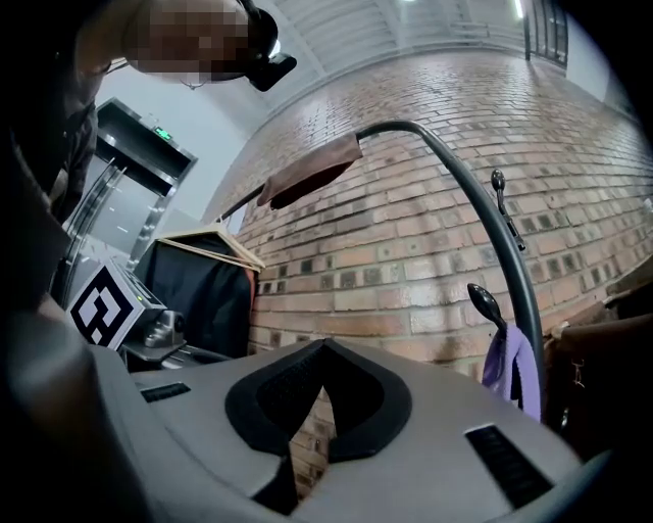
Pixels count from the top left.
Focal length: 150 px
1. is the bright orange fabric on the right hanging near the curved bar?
the fabric hanging by the curved bar on the right is actually purple, not orange.
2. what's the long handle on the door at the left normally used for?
it's normally used for pulling or pushing the door open.
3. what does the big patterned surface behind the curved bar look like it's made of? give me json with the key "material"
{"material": "brick"}
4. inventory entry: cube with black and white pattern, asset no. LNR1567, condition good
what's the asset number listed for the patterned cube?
LNR1567
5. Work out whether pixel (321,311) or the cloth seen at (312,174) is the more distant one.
pixel (321,311)
